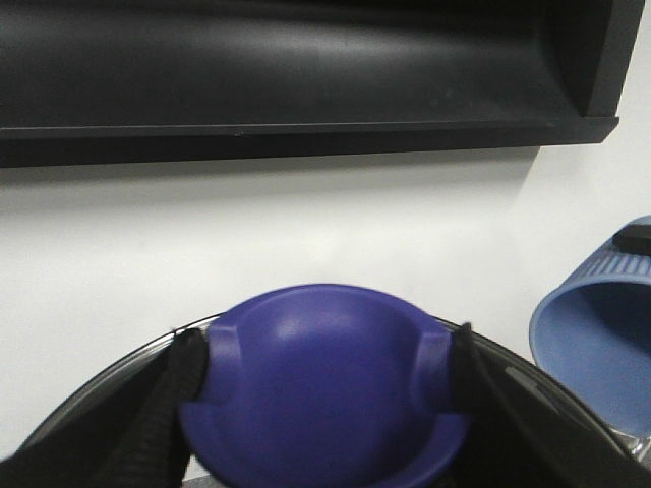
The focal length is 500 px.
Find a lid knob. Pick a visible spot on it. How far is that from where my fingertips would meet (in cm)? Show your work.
Where the fingertips would meet: at (324, 366), depth ~ 11.6 cm
Lid knob: at (322, 386), depth ~ 11.4 cm
Forward = object depth - fingertip depth = 11.4 - 11.6 = -0.2 cm
Right of the fingertips ~ 0.0 cm
Down from the fingertips ~ 0.4 cm
Distance = sqrt(forward**2 + right**2 + down**2) = sqrt((-0.2)**2 + 0.0**2 + 0.4**2) = 0.4 cm
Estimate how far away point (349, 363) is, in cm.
11.8
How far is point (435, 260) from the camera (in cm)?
48.6
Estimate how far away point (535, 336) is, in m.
0.240
